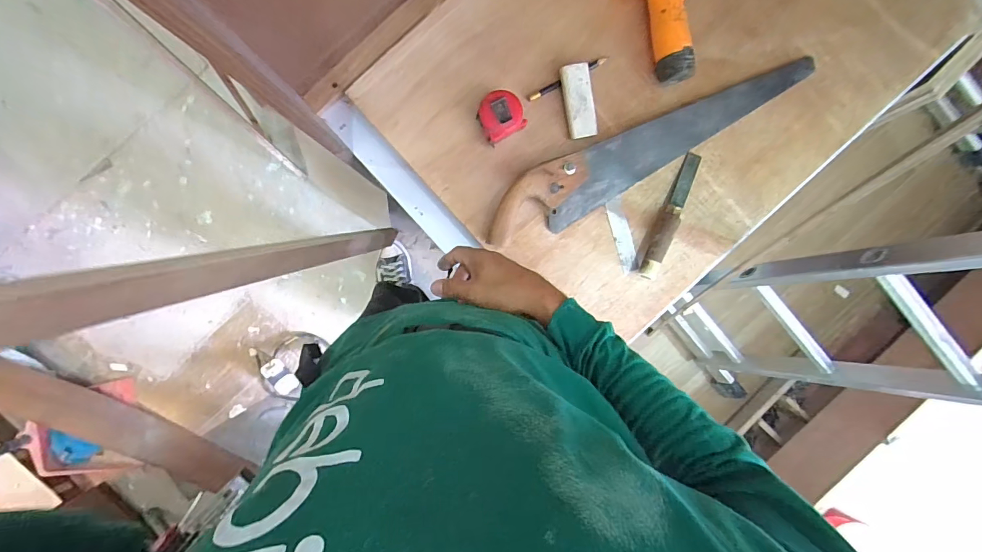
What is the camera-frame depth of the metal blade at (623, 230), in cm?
66.8
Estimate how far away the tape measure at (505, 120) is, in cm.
62.0
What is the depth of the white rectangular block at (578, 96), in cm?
63.0
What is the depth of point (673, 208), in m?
0.640
